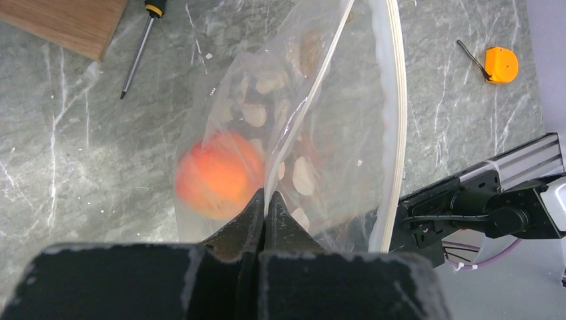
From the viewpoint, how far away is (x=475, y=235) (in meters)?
0.491

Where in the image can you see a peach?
(221, 175)

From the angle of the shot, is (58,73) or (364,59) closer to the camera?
(58,73)

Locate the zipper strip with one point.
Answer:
[401,118]

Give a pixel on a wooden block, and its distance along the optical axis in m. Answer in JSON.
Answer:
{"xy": [67, 23], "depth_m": 0.279}

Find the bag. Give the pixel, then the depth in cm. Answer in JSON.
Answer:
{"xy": [334, 133], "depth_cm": 39.9}

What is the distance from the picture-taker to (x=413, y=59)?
17.33 inches

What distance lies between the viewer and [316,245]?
0.081 metres

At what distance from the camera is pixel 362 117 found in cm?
40.5

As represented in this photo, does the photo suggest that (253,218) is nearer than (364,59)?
Yes

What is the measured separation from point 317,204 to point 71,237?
29.0cm

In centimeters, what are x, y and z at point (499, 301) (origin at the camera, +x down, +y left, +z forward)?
(25.5, -39.8, 52.1)

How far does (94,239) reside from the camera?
0.303 m

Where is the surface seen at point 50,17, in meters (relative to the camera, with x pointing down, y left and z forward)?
(-0.139, 0.223, 0.275)

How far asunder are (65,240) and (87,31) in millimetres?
214

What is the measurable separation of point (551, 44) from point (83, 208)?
78.1 centimetres

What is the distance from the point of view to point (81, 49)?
11.16 inches

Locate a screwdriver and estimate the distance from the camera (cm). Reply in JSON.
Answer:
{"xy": [139, 50], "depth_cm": 30.8}

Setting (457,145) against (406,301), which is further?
(457,145)

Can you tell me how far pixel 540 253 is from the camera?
1.833ft

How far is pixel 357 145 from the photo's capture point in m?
0.405

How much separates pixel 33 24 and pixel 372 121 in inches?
15.58
